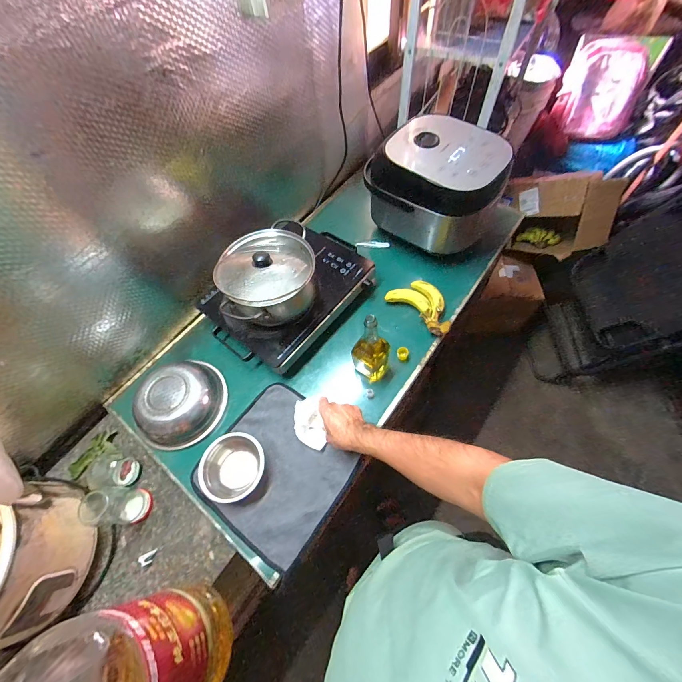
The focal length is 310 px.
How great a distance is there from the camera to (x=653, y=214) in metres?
1.46

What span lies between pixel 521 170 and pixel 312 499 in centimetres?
234.5

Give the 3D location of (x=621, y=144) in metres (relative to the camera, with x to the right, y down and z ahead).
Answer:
(1.584, -1.113, 1.753)

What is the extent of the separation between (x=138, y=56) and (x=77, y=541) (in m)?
0.88

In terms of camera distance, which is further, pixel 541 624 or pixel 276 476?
pixel 276 476

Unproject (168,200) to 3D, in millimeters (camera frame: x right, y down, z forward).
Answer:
(-377, -307, 680)

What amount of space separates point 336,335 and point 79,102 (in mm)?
635

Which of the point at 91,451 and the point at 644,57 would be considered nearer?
the point at 91,451

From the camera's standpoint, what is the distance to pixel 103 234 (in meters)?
0.62

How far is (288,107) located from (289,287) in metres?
0.52

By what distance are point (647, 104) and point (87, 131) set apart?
2.56m

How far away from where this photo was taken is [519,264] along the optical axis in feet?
4.91

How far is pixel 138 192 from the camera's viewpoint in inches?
24.64

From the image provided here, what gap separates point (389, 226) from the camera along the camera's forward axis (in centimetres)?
93.6

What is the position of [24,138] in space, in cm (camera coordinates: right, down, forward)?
(-47.4, -30.2, 46.3)

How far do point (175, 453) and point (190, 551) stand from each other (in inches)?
7.76

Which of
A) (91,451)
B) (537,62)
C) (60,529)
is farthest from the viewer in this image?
(537,62)

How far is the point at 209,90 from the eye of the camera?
25.24 inches

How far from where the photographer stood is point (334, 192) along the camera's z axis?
113.7cm

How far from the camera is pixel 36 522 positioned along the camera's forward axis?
52.6 centimetres

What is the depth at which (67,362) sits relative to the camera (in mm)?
700

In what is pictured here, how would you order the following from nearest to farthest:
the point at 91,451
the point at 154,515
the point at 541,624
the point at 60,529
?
the point at 541,624, the point at 60,529, the point at 154,515, the point at 91,451

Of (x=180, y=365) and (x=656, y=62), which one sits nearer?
(x=180, y=365)
